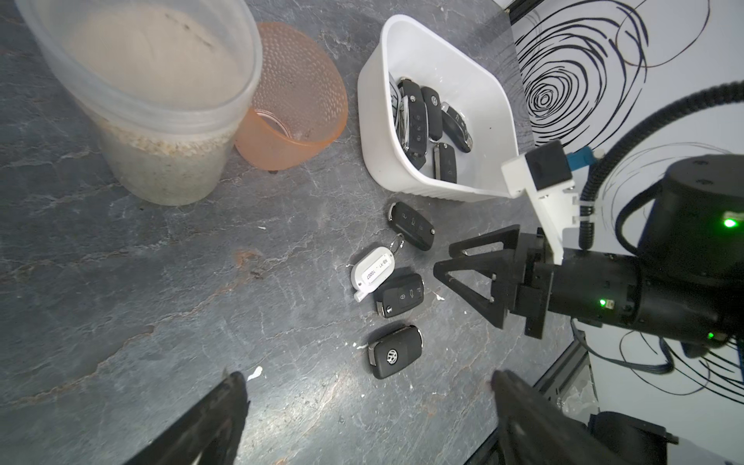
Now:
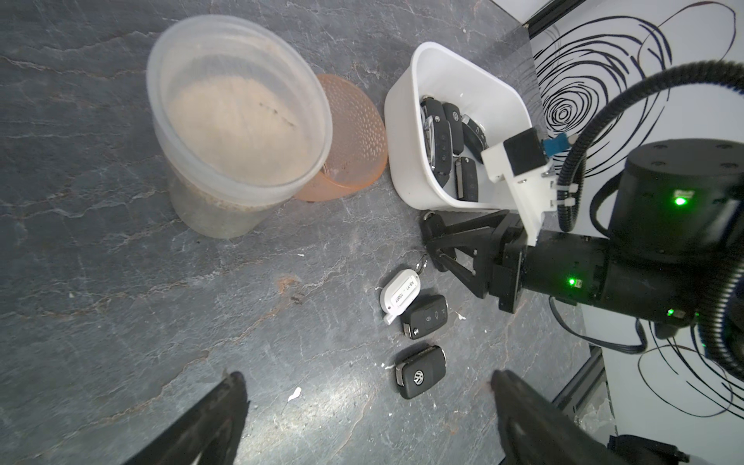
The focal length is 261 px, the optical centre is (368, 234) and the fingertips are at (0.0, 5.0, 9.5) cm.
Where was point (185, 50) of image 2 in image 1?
out of view
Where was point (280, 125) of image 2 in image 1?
[196, 45]
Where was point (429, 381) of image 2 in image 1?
[403, 361]
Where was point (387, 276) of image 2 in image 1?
[359, 254]
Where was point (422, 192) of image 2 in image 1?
[394, 171]
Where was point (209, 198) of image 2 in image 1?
[124, 136]
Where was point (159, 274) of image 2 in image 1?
[93, 241]
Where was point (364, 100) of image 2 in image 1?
[321, 56]
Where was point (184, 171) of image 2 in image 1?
[81, 96]
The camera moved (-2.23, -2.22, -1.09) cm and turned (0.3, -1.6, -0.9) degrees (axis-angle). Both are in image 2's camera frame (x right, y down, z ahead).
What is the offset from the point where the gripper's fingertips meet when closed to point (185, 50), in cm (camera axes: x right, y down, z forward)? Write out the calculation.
In image 1: out of view, so can't triangulate
Estimated depth ~ 8.8 cm
Right of the camera ~ -6.2 cm
Down from the camera ~ -5.9 cm
From the fingertips = (right, down, depth) - fingertips = (-6.2, -5.9, 8.8) - (0.0, 5.0, 9.5) = (-6.2, -10.9, -0.7) cm
If I closed now, would that point be between the fingertips? no
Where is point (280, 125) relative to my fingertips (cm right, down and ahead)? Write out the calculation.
In image 1: (196, 45)
Lens distortion: small
Without the rotation = (196, 45) rotated by (-0.3, 1.6, 0.9) degrees = (210, 48)
Parallax in y = 48 - 125 = -77 px
Pixels from centre = 48 - 234 = -186 px
Depth = (focal length * move down - pixels from centre * move ahead) / parallax = (261 * (-2.22) - (-186) * (-1.09)) / (-77) = (-579.42 - 202.74) / (-77) = -782.16 / (-77) = 10.2 cm
Right of the camera ~ -3.4 cm
Down from the camera ~ -4.0 cm
From the fingertips = (right, down, depth) - fingertips = (-3.4, -4.0, 10.2) - (0.0, 5.0, 9.5) = (-3.4, -9.0, 0.7) cm
If I closed now, would that point be between the fingertips? no
